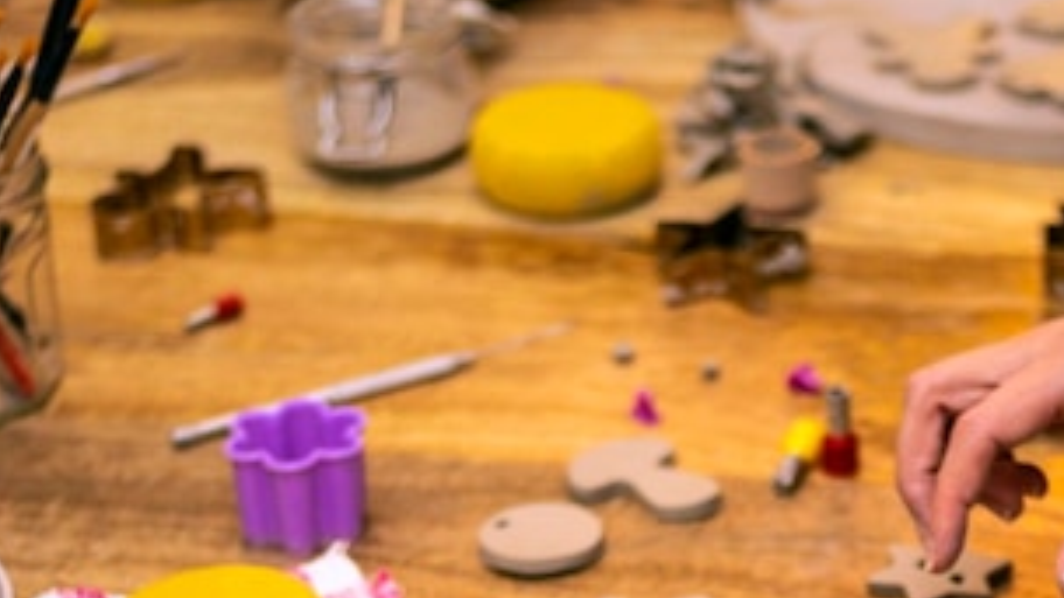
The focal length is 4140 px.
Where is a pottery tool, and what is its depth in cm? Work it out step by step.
Pixel: (376, 382)
Endpoints: (169, 438), (568, 326)
Size in the image = sqrt((568 - 169)^2 + (438 - 326)^2) = 414 px
True size ≈ 17.0 cm
Depth = focal length * true size / size in the image = 4140 * 17.0 / 414 = 170.0 cm
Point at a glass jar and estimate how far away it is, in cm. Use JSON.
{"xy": [379, 78], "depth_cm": 183.7}
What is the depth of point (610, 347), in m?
1.722
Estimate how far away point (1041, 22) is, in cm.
190.2
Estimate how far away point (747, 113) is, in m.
1.873
